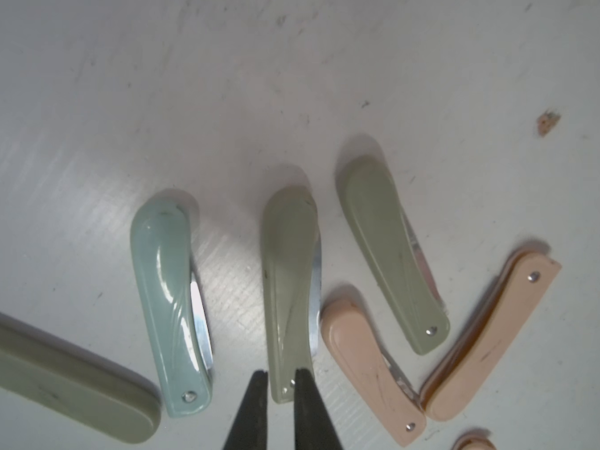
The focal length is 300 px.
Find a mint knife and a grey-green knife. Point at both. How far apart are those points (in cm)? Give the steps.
Mint knife: pixel (170, 304), depth ~ 12.7 cm
Grey-green knife: pixel (290, 291), depth ~ 12.8 cm
Gap in the image plane ~ 5.1 cm
Depth gap = 12.8 - 12.7 = 0.1 cm
Total distance = sqrt(gap in the image plane**2 + depth gap**2) = sqrt(5.1**2 + 0.1**2) = 5.1 cm
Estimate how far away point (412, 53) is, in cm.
11.6
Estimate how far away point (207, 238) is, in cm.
12.6
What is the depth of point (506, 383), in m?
0.17
